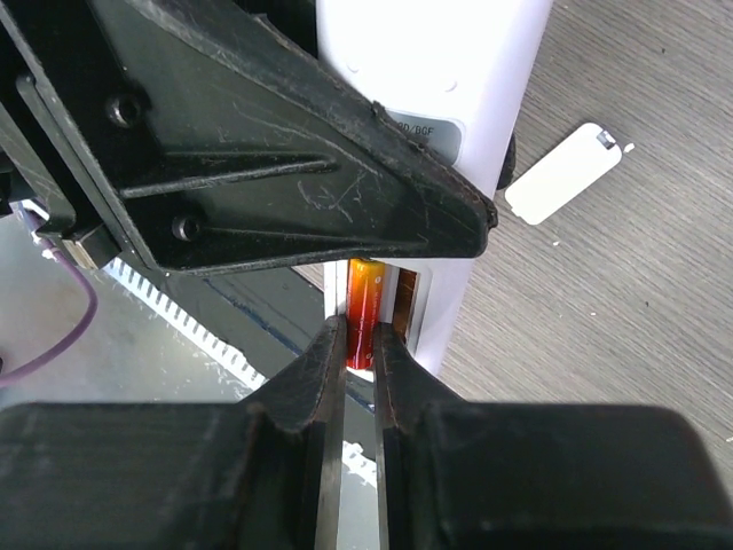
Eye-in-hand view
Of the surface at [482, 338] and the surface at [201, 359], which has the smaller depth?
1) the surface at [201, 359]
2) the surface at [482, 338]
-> 2
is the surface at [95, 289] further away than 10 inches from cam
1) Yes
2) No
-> 1
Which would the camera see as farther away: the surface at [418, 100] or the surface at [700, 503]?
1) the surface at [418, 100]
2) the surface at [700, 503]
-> 1
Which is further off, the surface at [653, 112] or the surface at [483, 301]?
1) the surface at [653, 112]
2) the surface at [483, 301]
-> 2
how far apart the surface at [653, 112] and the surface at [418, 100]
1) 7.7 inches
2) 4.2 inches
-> 1
